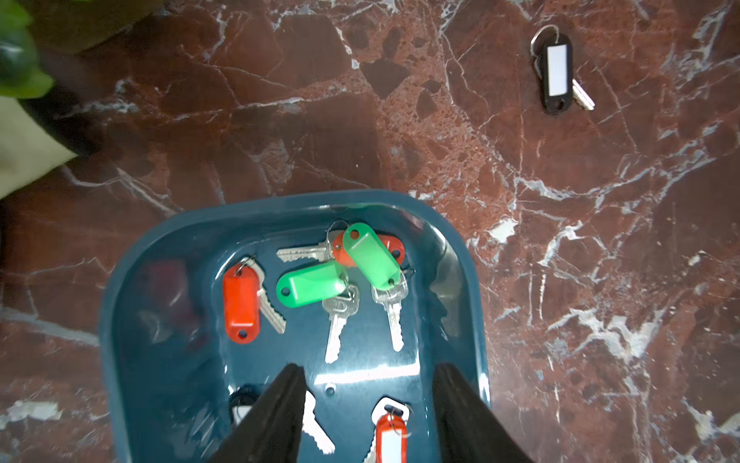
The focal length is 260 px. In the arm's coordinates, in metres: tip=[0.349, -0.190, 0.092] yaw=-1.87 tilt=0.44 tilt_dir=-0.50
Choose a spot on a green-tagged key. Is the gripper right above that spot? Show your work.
Green-tagged key: at (374, 259)
Going straight down, the gripper lands at: (357, 303)
Gap right in the image ≈ 0.010 m
Gap up in the image ≈ 0.029 m
Image right, in the arm's axes = (cos(yaw), sin(yaw)) = (cos(-1.87), sin(-1.87)) = (-0.295, -0.956)
Image up, in the arm's axes = (-sin(yaw), cos(yaw)) = (0.956, -0.295)
Move = gap right × image right + gap up × image up = 0.010 × (-0.295, -0.956) + 0.029 × (0.956, -0.295) = (0.025, -0.018) m
Goal = tip + move = (0.349, -0.190) + (0.025, -0.018) = (0.374, -0.208) m
Distance to move = √(0.025² + (-0.018)²) = 0.031 m
Lined up (within 0.02 m)? 0.031 ≥ 0.02, so no
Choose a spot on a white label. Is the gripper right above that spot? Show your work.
White label: at (556, 52)
Going straight down, the gripper lands at: (357, 303)
Gap right in the image ≈ 0.135 m
Gap up in the image ≈ 0.159 m
Image right, in the arm's axes = (cos(yaw), sin(yaw)) = (cos(-1.87), sin(-1.87)) = (-0.295, -0.956)
Image up, in the arm's axes = (-sin(yaw), cos(yaw)) = (0.956, -0.295)
Move = gap right × image right + gap up × image up = 0.135 × (-0.295, -0.956) + 0.159 × (0.956, -0.295) = (0.112, -0.176) m
Goal = tip + move = (0.349, -0.190) + (0.112, -0.176) = (0.461, -0.366) m
Distance to move = √(0.112² + (-0.176)²) = 0.209 m
Lined up (within 0.02 m)? 0.209 ≥ 0.02, so no
